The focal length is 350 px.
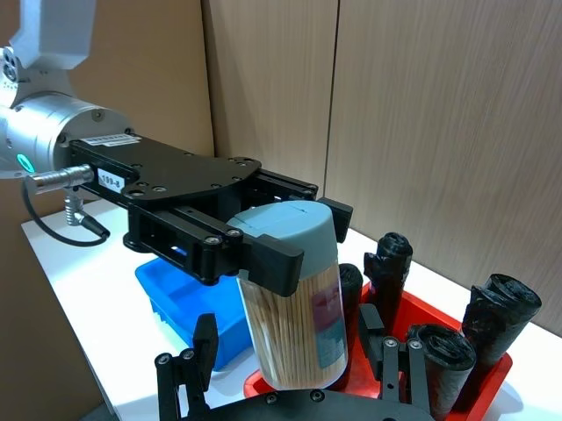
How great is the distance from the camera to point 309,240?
0.459ft

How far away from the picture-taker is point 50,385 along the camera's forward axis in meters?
0.862

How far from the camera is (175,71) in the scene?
817mm

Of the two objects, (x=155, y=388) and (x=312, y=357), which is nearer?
(x=312, y=357)

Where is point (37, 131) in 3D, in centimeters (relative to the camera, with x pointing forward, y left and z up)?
(19.2, 13.6, 4.5)

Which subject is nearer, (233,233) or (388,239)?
(233,233)

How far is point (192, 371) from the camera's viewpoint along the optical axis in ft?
0.438

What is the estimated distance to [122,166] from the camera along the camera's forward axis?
16.8 cm

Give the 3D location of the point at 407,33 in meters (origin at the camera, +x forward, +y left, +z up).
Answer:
(0.494, -0.185, 0.256)

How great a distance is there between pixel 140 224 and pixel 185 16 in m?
0.801

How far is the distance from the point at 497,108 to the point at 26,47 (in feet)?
1.616

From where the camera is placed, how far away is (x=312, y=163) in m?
0.731

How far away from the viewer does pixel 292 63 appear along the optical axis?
0.670m

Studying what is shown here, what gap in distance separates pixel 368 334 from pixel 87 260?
0.598 meters

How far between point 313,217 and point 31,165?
17.1 centimetres

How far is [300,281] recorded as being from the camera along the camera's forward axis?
142 mm

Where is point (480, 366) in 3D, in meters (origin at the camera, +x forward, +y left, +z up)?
(0.355, -0.209, -0.161)

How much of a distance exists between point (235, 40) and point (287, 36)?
163 millimetres

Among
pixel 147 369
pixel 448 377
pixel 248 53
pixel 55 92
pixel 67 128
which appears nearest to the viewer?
pixel 67 128

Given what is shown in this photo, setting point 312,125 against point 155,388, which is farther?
point 312,125

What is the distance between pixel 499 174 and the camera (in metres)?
0.468

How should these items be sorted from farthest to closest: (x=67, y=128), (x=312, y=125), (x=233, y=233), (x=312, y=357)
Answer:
1. (x=312, y=125)
2. (x=67, y=128)
3. (x=312, y=357)
4. (x=233, y=233)

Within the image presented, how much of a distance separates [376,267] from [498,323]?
0.426ft
